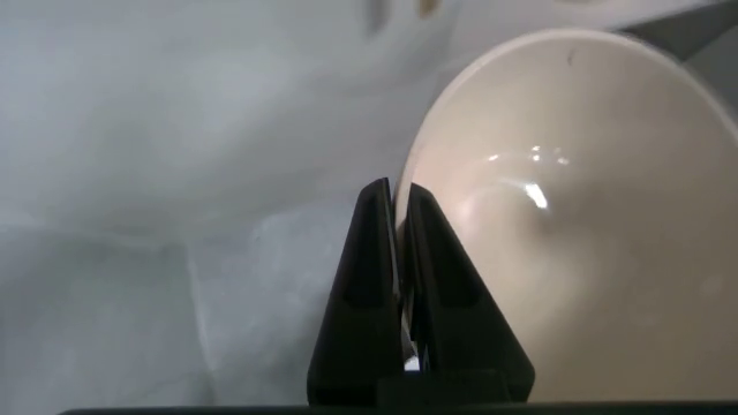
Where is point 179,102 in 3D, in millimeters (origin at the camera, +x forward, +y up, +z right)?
(242, 71, -120)

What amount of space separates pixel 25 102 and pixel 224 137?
0.127m

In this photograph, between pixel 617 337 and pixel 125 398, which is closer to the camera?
pixel 617 337

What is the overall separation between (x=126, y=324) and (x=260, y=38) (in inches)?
18.03

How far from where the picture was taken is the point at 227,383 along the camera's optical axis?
655 mm

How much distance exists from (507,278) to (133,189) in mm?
335

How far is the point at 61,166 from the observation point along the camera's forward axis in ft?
0.889

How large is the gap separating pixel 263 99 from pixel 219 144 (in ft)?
0.237

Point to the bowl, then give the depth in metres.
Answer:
[566,219], 0.171 metres

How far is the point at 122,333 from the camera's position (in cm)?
48.6

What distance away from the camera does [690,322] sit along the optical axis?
0.142 metres

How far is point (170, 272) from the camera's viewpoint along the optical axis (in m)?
0.641

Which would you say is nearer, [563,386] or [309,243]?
[563,386]

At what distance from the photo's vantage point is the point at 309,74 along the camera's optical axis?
0.259 m

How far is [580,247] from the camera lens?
171 mm

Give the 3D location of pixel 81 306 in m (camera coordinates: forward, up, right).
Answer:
(0.428, -0.106, -0.324)

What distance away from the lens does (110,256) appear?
0.494m

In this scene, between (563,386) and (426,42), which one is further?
(426,42)
